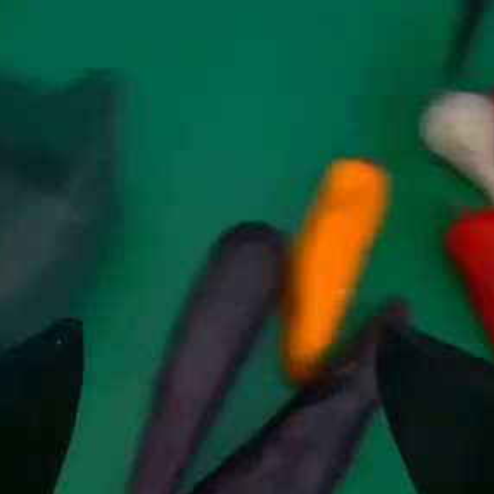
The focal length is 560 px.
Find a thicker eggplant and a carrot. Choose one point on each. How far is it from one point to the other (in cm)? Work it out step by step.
Thicker eggplant: at (235, 297), depth ≈ 25.5 cm
Carrot: at (346, 215), depth ≈ 28.0 cm
Offset across the image ≈ 7.0 cm
Depth offset = 28.0 - 25.5 = 2.5 cm
Distance = sqrt(offset across the image^2 + depth offset^2) = sqrt(7.0^2 + 2.5^2) = 7.4 cm
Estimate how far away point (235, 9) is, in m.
0.40
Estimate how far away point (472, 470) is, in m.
0.08
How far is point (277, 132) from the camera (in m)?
0.34
